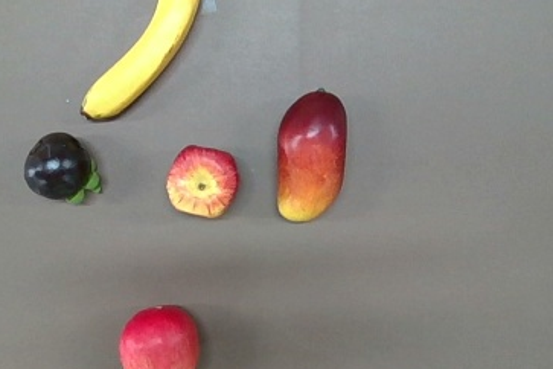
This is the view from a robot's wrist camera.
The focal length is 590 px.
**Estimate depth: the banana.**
52.8 centimeters

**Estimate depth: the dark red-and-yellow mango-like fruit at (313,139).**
52.1 centimeters

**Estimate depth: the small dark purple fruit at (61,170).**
53.3 centimeters

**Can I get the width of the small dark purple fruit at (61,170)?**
5.9 centimeters

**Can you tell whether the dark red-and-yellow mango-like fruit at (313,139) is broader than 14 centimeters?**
no

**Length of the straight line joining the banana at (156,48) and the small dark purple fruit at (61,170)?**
13.9 centimeters

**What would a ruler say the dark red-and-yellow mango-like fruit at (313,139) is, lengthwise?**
11.5 centimeters

